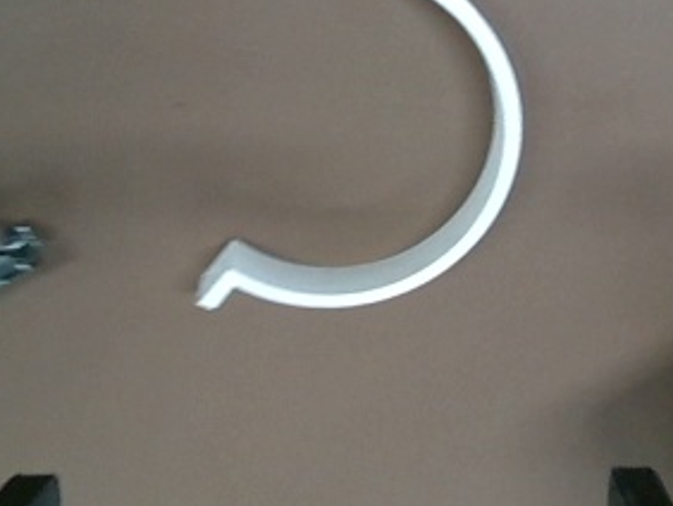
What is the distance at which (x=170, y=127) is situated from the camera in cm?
40.5

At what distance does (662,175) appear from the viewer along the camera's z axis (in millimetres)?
423

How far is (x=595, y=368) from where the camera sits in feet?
1.534

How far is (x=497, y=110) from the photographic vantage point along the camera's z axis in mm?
397

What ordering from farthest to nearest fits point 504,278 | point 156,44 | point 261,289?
point 504,278 → point 261,289 → point 156,44

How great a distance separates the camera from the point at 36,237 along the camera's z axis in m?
0.425

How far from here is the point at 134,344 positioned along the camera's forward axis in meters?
0.451

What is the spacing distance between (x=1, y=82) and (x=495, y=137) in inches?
8.39

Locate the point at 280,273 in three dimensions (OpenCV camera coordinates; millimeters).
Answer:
(-25, 8, 426)

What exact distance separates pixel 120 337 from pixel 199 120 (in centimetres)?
11.4

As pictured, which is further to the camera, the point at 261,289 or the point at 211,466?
the point at 211,466

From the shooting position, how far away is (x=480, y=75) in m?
0.399

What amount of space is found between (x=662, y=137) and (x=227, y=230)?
0.669 feet

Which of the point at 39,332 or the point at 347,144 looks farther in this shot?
the point at 39,332

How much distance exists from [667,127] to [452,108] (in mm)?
101

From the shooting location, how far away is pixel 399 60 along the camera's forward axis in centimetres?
39.5

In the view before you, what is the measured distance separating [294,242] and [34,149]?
0.121m

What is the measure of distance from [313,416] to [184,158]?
0.484ft

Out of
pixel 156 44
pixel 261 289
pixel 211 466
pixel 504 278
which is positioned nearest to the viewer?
pixel 156 44

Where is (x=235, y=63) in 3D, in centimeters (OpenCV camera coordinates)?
(-4.3, -8.2, 39.3)

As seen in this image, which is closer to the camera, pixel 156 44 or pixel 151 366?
pixel 156 44

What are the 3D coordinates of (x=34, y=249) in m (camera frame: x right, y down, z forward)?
(-0.134, -0.003, 0.424)

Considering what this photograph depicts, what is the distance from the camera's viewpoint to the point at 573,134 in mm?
413
